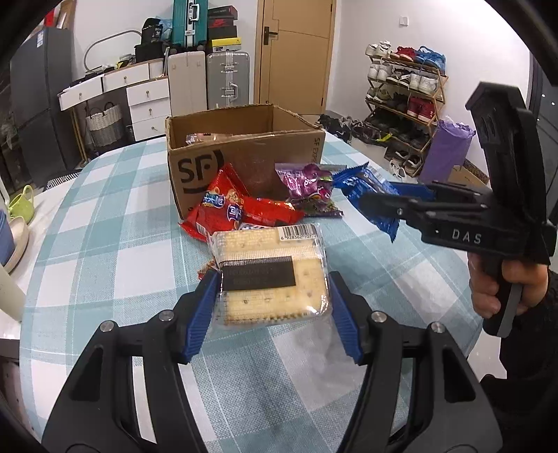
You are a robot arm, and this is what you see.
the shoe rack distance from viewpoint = 1683 mm
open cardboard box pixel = (244, 153)
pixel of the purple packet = (309, 185)
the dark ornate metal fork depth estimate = dark ornate metal fork not visible
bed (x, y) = not found
